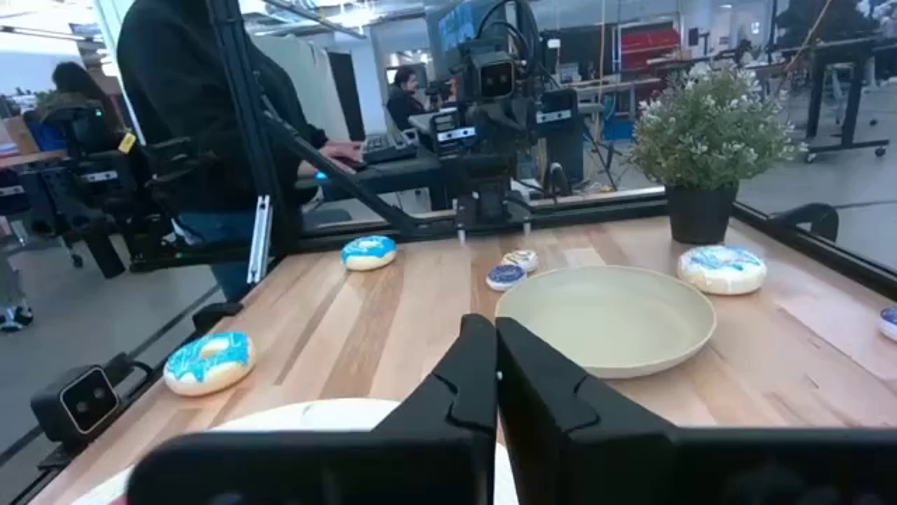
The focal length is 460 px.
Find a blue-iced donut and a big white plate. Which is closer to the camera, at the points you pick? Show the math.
Blue-iced donut: at (369, 253), depth ≈ 67.3 cm
Big white plate: at (621, 316), depth ≈ 45.3 cm
Compare the depths: 45.3 < 67.3
Answer: big white plate
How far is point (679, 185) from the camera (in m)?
0.582
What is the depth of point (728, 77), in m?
0.542
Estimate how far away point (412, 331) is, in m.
0.492
